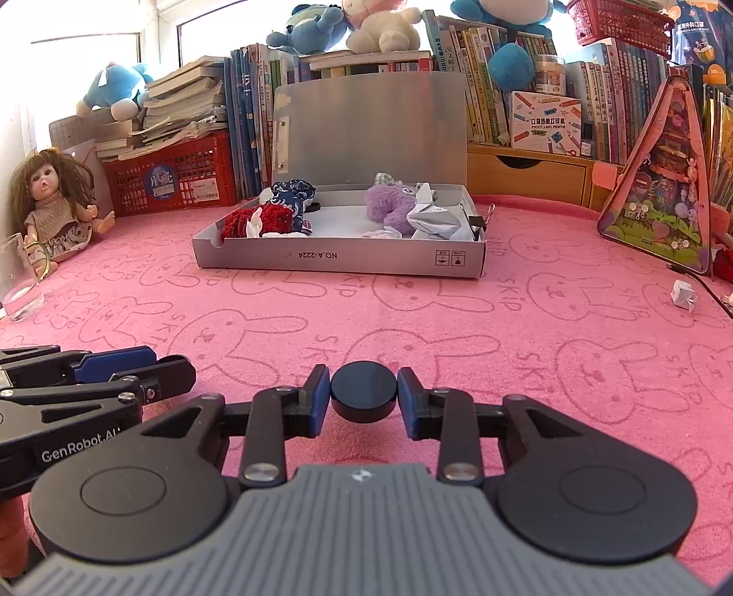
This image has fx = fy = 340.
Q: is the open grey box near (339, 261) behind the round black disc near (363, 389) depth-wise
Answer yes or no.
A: yes
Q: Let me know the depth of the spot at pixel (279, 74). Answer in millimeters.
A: 500 millimeters
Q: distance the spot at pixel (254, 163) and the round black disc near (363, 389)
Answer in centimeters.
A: 55.1 centimeters
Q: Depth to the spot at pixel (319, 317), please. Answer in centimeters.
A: 26.0 centimeters
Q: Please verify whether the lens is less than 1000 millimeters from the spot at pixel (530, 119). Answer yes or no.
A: yes
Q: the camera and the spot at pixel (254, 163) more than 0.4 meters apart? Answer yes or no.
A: yes
